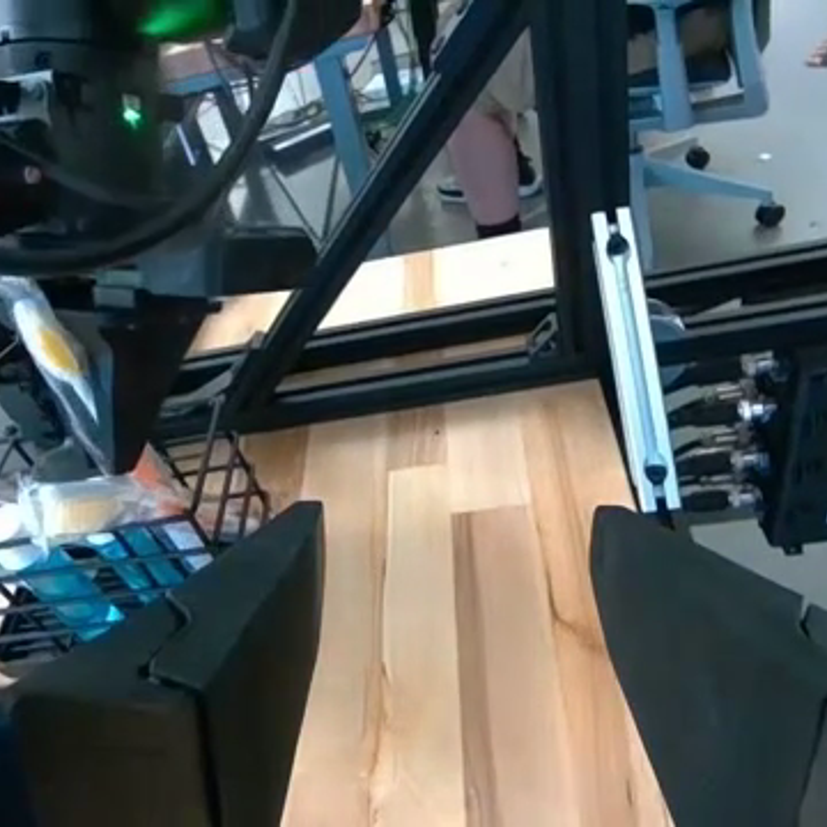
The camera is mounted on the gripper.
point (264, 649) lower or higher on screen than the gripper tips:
Lower
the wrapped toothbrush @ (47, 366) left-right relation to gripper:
Left
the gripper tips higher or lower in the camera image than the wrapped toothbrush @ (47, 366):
Lower
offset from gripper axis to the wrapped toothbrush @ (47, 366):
Left by 14.0 centimeters / down by 2.1 centimeters
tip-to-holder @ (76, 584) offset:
Left by 15.6 centimeters / down by 13.4 centimeters / forward by 20.1 centimeters
